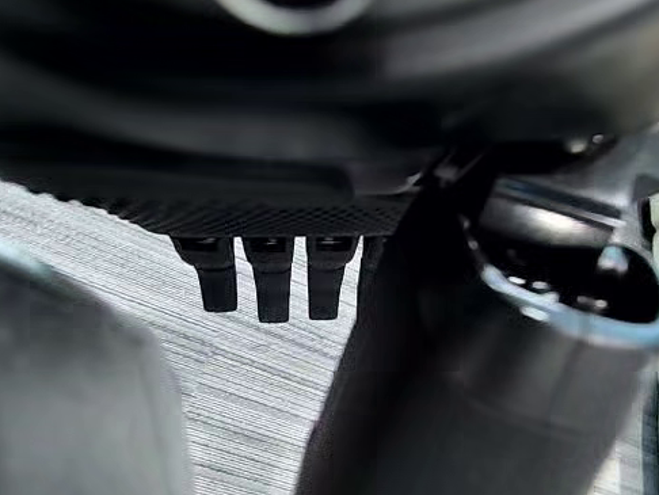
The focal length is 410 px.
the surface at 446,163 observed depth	6.7cm
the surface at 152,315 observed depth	58.5cm
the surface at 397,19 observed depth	4.9cm
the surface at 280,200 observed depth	7.3cm
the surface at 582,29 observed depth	5.0cm
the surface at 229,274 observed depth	15.7cm
